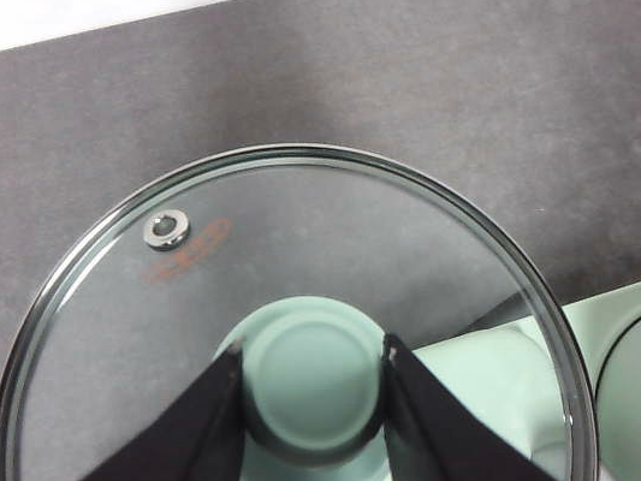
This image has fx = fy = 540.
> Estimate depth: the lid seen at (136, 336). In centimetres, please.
about 14.8 centimetres
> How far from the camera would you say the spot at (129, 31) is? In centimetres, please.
about 42.7 centimetres
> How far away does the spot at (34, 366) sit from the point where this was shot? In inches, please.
about 5.5 inches
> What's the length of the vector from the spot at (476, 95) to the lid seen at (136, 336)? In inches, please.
about 13.8 inches
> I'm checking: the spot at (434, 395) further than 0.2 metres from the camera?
no
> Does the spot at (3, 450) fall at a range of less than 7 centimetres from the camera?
no
